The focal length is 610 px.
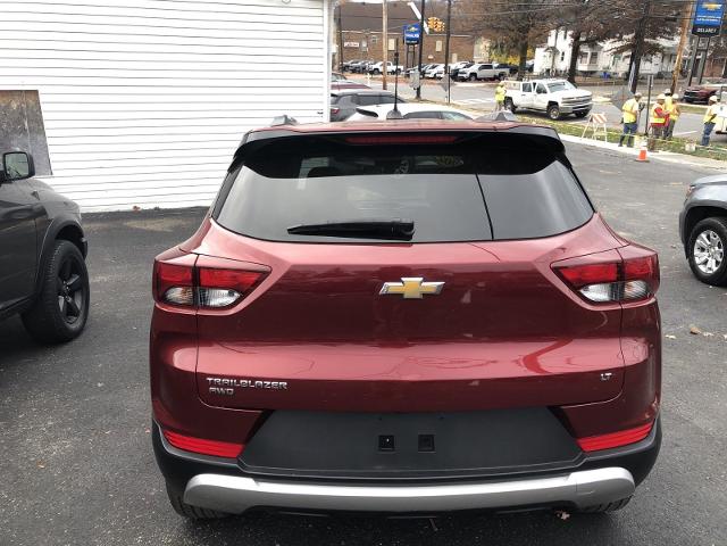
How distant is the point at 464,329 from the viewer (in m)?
2.11

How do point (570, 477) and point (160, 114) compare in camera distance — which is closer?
point (570, 477)

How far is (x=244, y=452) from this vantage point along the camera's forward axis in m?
2.13

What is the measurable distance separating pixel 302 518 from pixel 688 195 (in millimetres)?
6037

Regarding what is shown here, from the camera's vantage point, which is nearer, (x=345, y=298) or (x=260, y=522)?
(x=345, y=298)

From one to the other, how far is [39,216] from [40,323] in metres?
0.82

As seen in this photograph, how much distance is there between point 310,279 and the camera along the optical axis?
6.84ft

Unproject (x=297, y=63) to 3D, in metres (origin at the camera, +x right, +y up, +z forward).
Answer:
(-1.18, 3.71, 10.79)

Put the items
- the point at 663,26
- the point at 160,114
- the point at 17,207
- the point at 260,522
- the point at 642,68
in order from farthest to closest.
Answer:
the point at 642,68, the point at 663,26, the point at 160,114, the point at 17,207, the point at 260,522

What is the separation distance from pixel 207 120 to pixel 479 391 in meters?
9.60

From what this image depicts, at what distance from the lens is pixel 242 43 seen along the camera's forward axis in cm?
1037

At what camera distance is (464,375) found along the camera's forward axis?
2068 mm

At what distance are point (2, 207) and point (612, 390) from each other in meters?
3.93

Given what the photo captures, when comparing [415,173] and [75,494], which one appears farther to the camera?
[75,494]

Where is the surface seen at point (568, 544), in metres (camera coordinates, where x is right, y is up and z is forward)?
(0.90, -1.19, 2.68)

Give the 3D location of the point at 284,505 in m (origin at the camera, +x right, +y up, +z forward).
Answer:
(-0.27, -0.79, 2.07)

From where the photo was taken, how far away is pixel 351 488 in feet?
6.78

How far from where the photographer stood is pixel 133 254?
7887 millimetres

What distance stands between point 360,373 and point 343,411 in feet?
0.48

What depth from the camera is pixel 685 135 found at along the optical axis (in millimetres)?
23797

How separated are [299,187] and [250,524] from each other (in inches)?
62.5

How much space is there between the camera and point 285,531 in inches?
109

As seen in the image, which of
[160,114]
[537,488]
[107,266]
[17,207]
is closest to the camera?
[537,488]
